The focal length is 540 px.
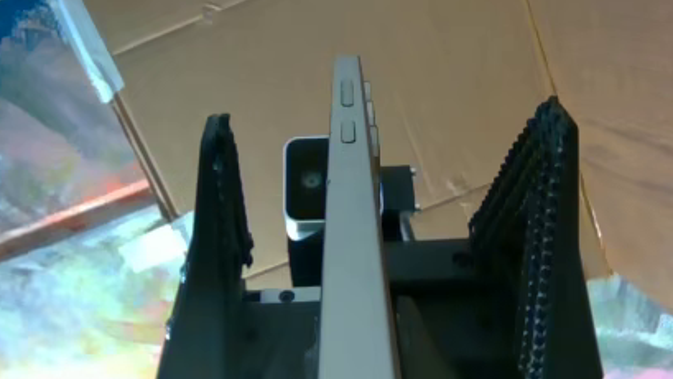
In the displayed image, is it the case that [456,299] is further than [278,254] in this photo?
No

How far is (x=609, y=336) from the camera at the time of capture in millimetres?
910

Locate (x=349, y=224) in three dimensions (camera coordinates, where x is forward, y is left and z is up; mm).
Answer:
(97, -2, -6)

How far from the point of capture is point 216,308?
14.0 centimetres

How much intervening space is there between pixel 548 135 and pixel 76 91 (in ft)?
2.511

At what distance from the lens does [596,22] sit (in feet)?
1.886

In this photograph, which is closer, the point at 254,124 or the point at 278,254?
the point at 254,124

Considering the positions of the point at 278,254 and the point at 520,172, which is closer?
the point at 520,172

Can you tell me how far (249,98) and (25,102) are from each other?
1.063ft

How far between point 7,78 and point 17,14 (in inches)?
3.66

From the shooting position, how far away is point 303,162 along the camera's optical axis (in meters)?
0.232

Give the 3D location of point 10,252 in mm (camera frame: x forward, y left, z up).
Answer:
(826, 500, -96)

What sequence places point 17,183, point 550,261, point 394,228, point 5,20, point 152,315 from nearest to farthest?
point 550,261 < point 394,228 < point 5,20 < point 17,183 < point 152,315

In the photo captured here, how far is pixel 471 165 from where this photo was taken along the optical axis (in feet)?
2.632

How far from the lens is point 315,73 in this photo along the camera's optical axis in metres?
0.751

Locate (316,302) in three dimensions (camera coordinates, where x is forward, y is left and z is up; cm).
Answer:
(19.1, 0.7, -3.9)

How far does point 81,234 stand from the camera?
82.0cm

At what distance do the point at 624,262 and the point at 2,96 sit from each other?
0.931 meters

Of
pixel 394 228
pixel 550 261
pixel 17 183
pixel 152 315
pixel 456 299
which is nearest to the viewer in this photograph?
pixel 550 261

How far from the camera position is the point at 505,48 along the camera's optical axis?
74.4 cm

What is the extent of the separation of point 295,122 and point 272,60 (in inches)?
3.75

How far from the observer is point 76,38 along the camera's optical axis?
0.733 meters

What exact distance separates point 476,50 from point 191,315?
689mm
